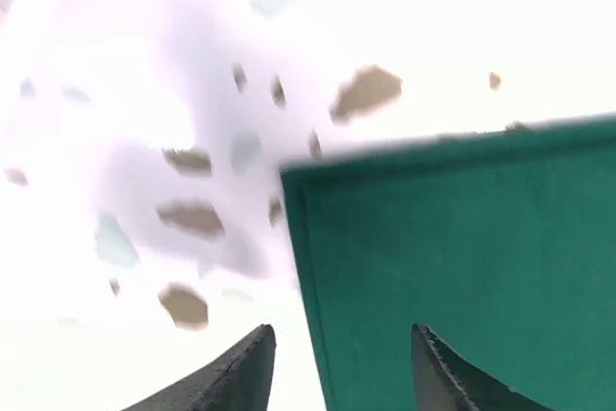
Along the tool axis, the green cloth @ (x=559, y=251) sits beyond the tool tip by 4.1 cm.
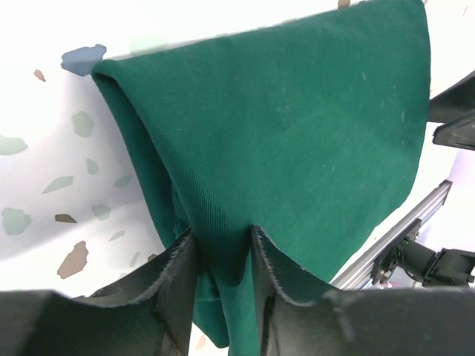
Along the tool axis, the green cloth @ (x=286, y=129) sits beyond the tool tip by 4.2 cm.
